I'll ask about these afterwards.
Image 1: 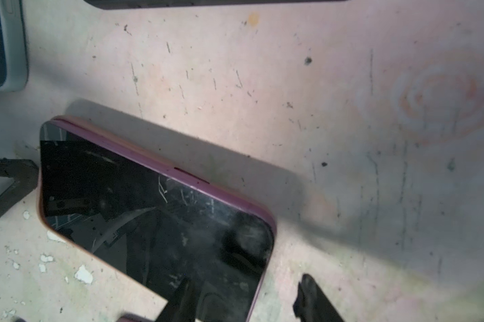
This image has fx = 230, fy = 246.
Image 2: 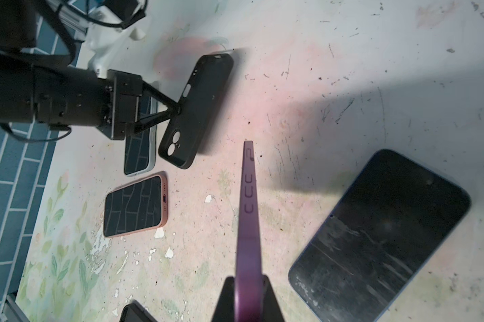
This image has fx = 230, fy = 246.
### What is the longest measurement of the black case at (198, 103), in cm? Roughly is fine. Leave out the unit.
16

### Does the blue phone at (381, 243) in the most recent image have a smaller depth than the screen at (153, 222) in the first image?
No.

